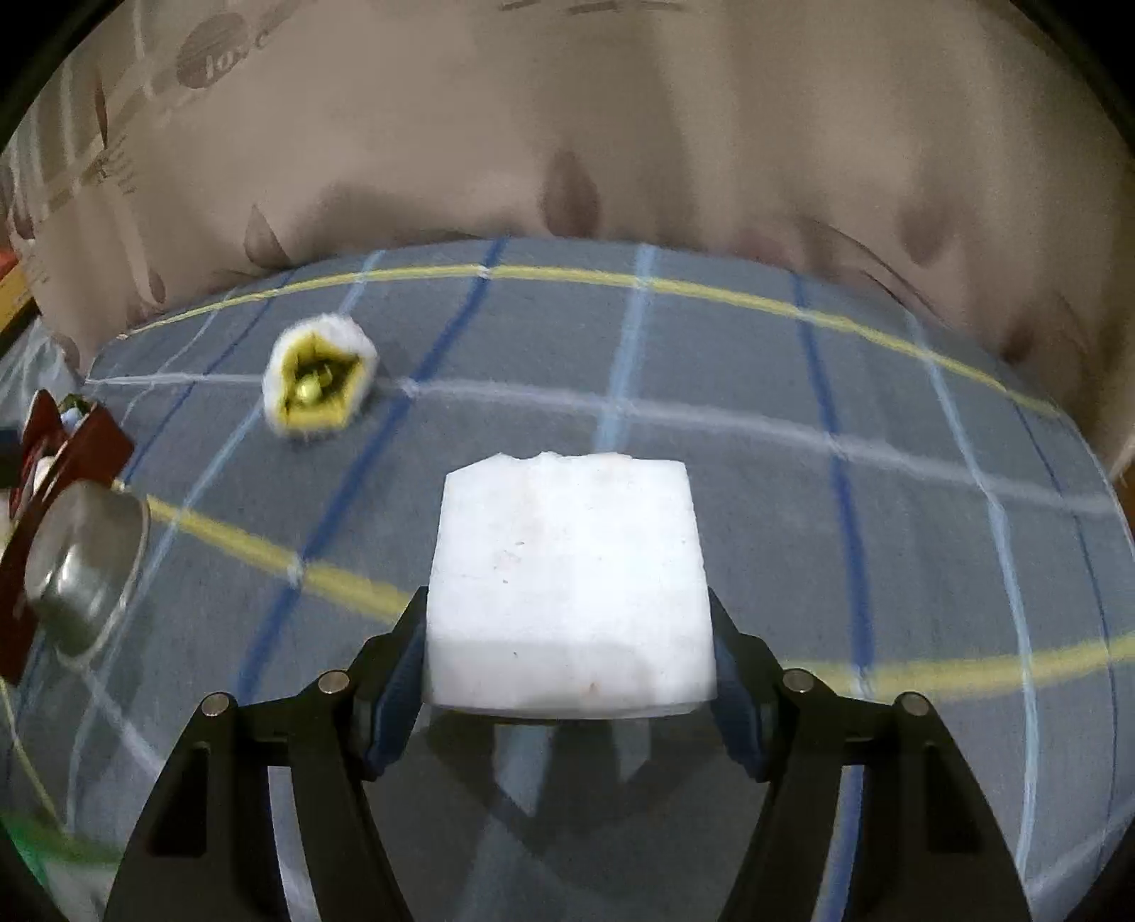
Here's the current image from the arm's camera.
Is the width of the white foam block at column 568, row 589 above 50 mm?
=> Yep
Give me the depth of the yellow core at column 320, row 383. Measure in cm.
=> About 18.0 cm.
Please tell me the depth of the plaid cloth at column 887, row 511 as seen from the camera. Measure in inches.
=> 5.9 in or so.
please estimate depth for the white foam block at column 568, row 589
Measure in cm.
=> About 9.8 cm from the camera.
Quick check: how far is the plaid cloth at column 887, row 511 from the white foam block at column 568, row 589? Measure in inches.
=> Somewhere around 5.8 in.
